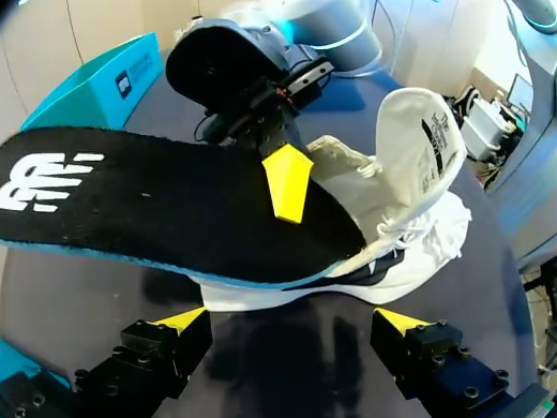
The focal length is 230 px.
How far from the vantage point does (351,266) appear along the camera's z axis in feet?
0.437

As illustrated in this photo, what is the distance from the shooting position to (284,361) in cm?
16.0

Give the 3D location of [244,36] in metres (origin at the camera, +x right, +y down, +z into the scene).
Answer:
(-0.025, -0.118, 0.121)

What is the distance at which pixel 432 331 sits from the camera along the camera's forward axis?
5.9 centimetres

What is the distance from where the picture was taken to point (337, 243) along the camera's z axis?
5.55 inches

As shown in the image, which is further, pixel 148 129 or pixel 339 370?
pixel 148 129

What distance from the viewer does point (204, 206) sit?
9.0cm

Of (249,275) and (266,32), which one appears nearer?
(249,275)

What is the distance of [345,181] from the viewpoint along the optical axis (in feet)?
0.518

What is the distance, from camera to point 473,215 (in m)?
0.240

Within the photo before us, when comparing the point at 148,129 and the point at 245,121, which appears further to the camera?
the point at 148,129

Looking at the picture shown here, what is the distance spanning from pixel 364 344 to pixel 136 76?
2.086 ft

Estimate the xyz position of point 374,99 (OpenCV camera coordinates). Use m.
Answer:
(0.192, -0.230, 0.398)

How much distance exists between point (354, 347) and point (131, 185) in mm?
201

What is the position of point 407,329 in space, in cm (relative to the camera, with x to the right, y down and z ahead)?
(4.9, 4.6, 6.7)

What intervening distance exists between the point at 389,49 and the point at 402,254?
2.324m

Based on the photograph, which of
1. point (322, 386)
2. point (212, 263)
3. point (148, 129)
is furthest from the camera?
point (148, 129)

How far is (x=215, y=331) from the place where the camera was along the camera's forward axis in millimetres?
174

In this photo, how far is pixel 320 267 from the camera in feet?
0.400

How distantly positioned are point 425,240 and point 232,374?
0.201m

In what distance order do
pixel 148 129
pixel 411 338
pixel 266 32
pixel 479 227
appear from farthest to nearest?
pixel 148 129 → pixel 479 227 → pixel 266 32 → pixel 411 338

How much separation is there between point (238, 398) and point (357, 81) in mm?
589

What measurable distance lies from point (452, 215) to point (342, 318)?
144mm
